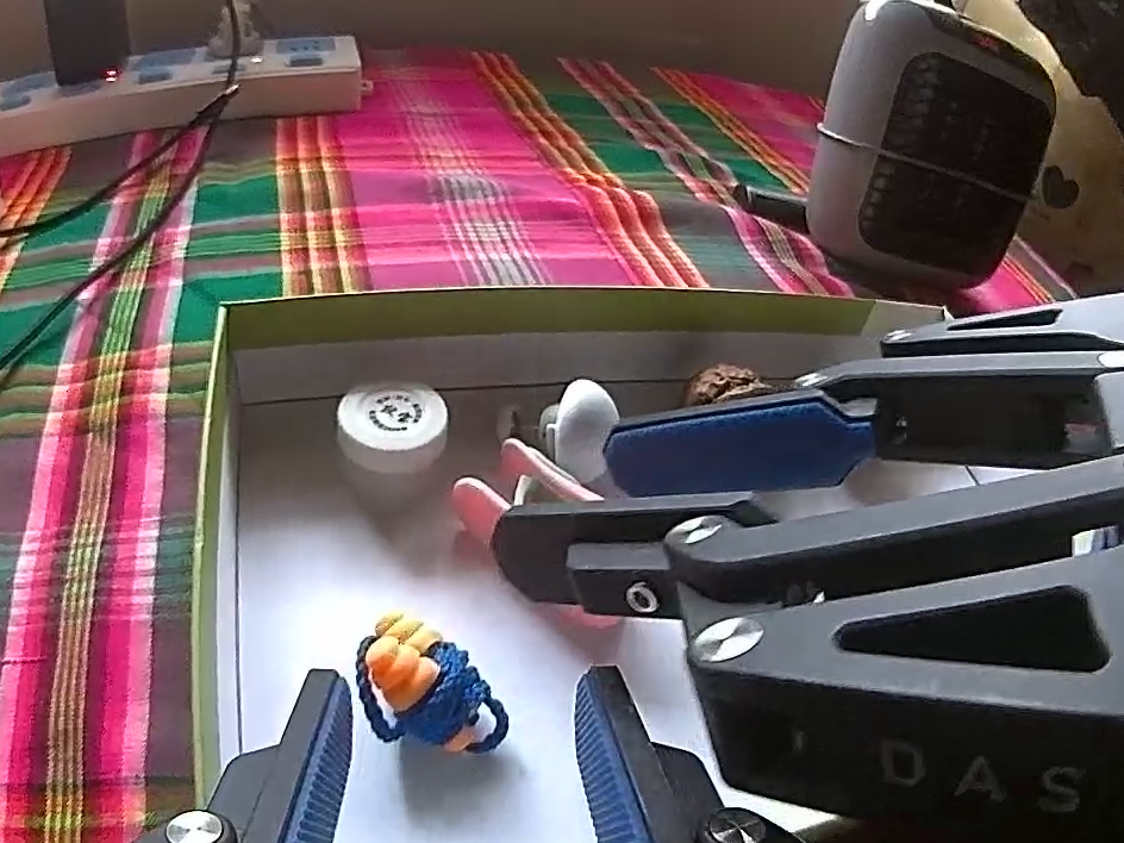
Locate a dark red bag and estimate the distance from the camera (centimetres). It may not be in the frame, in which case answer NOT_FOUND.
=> NOT_FOUND
